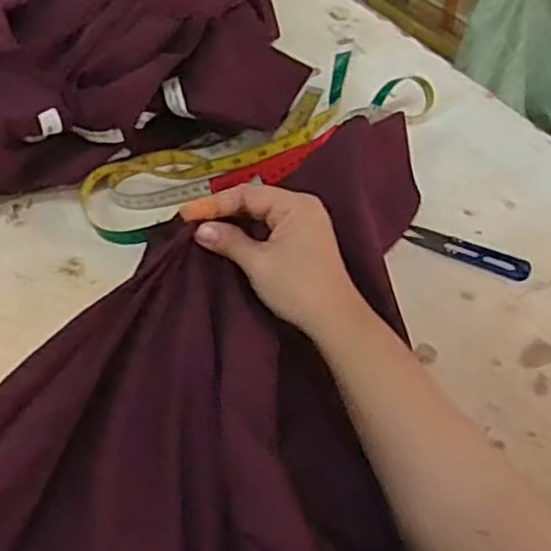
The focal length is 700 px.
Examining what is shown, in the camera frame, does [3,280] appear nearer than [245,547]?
No

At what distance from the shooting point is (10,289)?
0.551 meters

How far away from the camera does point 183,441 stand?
0.362 m

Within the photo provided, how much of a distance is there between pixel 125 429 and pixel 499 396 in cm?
26.4

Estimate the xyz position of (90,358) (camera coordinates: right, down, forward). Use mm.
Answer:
(-97, 44, 369)

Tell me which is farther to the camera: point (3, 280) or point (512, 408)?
point (3, 280)

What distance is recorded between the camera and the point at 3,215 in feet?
1.978

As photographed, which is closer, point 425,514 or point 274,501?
point 274,501

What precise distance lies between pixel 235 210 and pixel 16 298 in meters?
0.219

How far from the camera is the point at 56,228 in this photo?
1.926 feet

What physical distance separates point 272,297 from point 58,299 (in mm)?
208

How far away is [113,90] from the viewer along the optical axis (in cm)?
55.7

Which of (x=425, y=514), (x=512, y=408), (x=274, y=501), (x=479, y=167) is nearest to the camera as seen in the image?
(x=274, y=501)

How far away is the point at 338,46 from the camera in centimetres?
77.2

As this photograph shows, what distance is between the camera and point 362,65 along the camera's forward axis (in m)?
0.749

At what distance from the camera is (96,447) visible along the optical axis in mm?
358

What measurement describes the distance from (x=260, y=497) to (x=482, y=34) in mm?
781

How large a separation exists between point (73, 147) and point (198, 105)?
0.364ft

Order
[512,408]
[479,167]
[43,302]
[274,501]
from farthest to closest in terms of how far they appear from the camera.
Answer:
[479,167] → [43,302] → [512,408] → [274,501]

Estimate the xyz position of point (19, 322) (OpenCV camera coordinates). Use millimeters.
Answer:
(-193, 36, 534)

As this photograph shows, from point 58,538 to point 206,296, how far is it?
148 mm

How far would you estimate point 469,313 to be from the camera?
1.752 feet

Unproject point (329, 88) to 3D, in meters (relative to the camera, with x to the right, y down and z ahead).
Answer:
(0.057, -0.193, 0.720)
